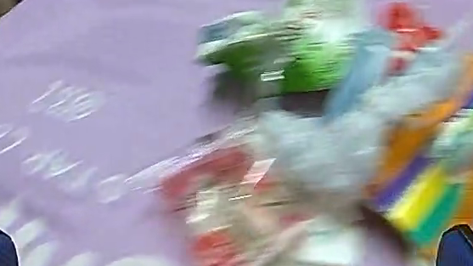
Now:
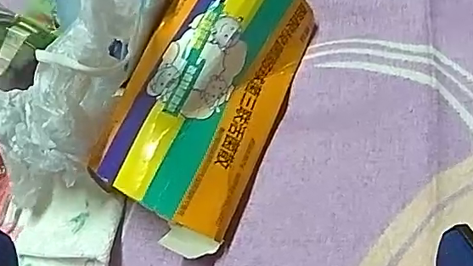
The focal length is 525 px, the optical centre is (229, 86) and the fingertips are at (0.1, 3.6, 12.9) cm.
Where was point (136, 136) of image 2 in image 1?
[411, 184]
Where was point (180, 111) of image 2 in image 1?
[447, 175]
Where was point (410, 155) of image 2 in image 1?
out of view
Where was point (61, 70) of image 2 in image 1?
[386, 117]
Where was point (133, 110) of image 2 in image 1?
[412, 164]
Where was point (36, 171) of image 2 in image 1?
[312, 188]
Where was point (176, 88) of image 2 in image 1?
[448, 158]
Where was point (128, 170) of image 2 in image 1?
[403, 207]
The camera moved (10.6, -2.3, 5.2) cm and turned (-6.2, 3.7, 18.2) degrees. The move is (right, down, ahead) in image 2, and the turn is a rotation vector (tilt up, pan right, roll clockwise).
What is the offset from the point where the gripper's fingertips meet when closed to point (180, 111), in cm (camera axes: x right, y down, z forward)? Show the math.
In image 1: (447, 175)
Lens distortion: too large to triangulate
Depth ~ 17.8 cm
Right of the camera = (x - centre x) * depth / focal length = (180 - 229) * 17.8 / 525 = -1.7 cm
Down from the camera = (y - centre y) * depth / focal length = (111 - 86) * 17.8 / 525 = 0.8 cm
From the fingertips = (right, down, depth) - fingertips = (-1.7, 0.8, 17.8) - (0.1, 3.6, 12.9) = (-1.8, -2.8, 4.9) cm
Would closing now pinch that exact spot? no
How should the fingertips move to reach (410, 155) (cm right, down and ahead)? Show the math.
In image 1: out of view, so can't triangulate
Depth ~ 16.8 cm
Right of the camera ~ 6.1 cm
Down from the camera ~ 2.3 cm
From the fingertips = (right, down, depth) - fingertips = (6.1, 2.3, 16.8) - (0.1, 3.6, 12.9) = (6.0, -1.3, 3.9) cm
Would closing now pinch that exact spot? no
